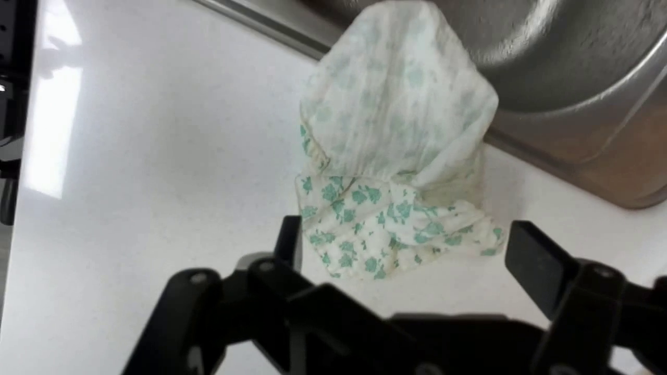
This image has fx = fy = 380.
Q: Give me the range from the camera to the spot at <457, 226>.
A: 33.2 cm.
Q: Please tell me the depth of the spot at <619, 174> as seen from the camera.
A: 35.8 cm.
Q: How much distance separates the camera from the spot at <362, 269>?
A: 36.3 cm.
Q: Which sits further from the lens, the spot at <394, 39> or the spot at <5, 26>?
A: The spot at <5, 26>.
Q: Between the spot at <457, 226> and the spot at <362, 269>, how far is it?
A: 9.7 cm.
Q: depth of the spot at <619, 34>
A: 30.9 cm.
